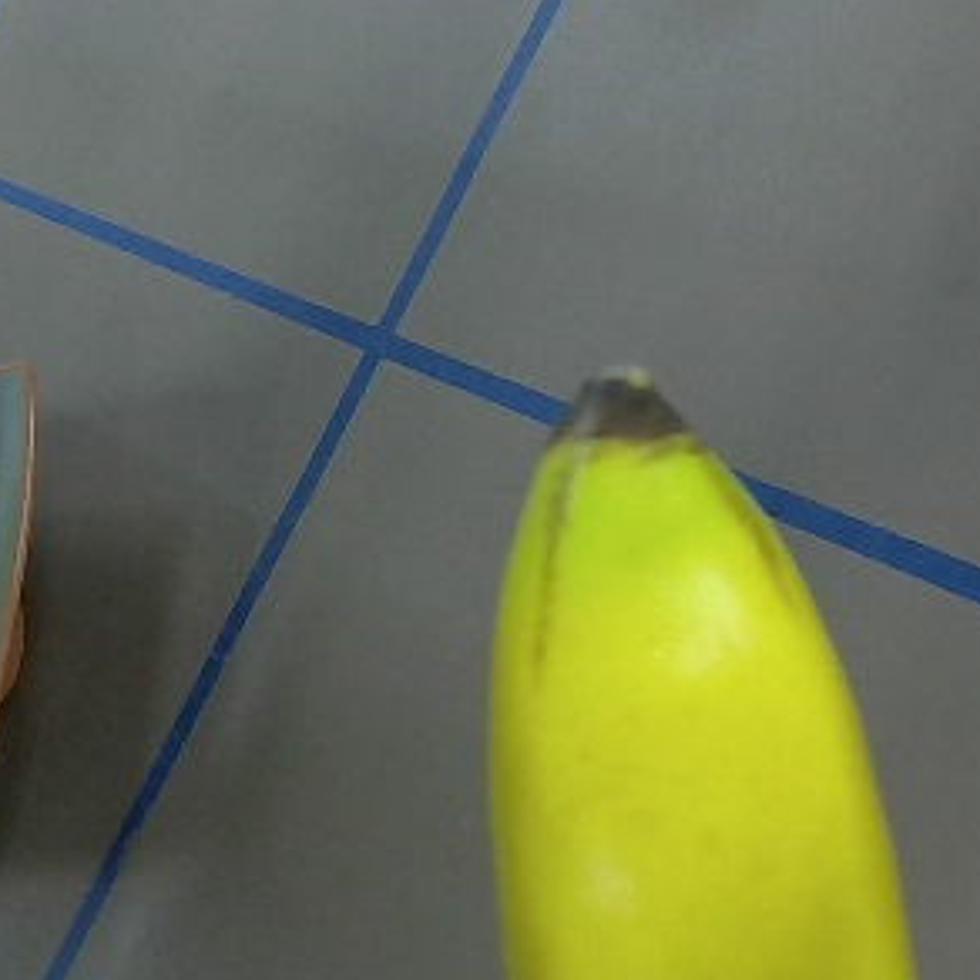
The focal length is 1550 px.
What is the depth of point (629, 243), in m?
0.564
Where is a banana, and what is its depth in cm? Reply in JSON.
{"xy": [709, 951], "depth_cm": 12.6}
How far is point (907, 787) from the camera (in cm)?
44.2
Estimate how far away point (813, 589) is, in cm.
47.9
